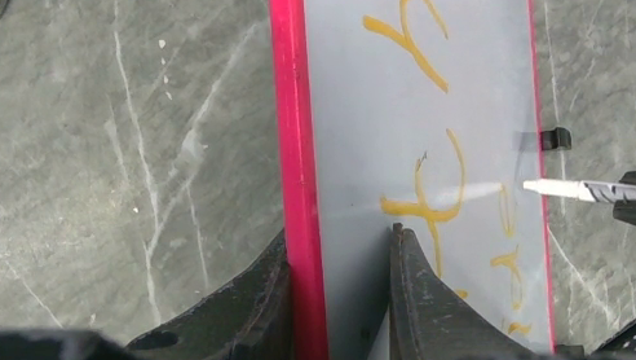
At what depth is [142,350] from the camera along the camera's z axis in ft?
0.242

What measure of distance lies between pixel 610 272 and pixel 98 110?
367mm

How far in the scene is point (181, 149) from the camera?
329mm

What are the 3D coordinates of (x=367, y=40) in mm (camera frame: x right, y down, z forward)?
(13, -35, 140)

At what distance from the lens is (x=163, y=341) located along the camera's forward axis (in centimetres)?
7.8

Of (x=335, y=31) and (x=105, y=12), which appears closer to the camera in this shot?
(x=335, y=31)

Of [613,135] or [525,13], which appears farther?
[613,135]

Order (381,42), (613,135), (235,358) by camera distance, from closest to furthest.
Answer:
(235,358), (381,42), (613,135)

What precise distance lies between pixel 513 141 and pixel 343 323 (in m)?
0.205

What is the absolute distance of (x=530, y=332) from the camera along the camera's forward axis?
296mm

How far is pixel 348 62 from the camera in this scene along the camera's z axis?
0.130 metres

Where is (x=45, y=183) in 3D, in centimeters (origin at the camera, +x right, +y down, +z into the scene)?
(-14.4, 0.2, 31.2)

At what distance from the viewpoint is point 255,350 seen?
78 millimetres

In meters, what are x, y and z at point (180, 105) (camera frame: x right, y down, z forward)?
(-0.078, -0.043, 0.329)

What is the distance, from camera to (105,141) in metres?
0.319

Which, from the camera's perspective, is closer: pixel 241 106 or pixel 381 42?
pixel 381 42

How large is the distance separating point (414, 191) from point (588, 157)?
29.3cm

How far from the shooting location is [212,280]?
1.090 ft

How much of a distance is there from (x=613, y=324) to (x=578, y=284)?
46 millimetres

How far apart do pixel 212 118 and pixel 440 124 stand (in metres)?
0.179

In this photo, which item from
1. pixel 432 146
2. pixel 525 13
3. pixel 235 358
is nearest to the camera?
pixel 235 358

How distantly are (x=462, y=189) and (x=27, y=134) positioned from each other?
9.20 inches

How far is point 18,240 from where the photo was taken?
309 mm
